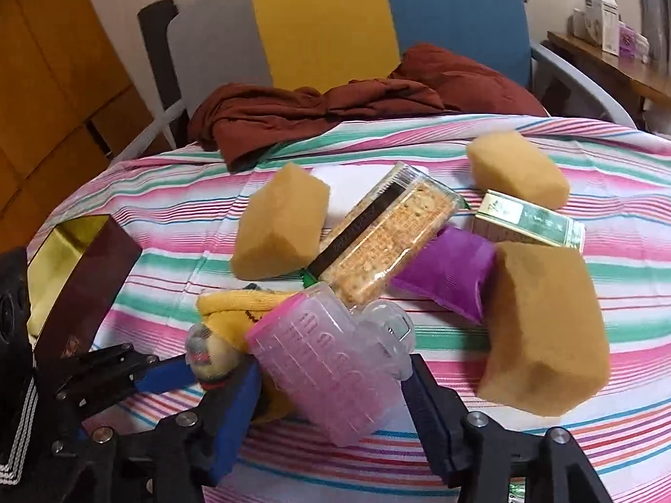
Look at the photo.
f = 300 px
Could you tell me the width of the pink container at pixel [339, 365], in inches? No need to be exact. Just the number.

2

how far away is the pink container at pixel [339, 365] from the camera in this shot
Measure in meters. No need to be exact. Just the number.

0.11

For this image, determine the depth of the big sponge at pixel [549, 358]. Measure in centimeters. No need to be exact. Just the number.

8

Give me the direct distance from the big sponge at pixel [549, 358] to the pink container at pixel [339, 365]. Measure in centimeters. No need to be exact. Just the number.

8

